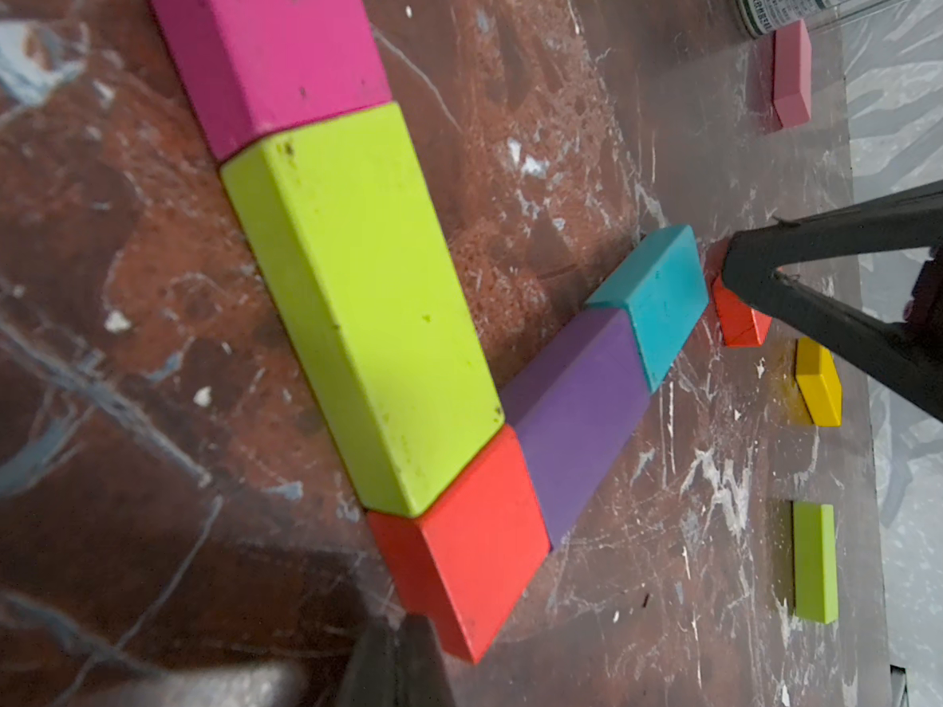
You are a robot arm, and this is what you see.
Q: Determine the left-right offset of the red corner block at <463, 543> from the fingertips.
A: Right: 1.2 cm
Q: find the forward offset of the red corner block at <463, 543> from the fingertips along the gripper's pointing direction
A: Approximately 0.8 cm
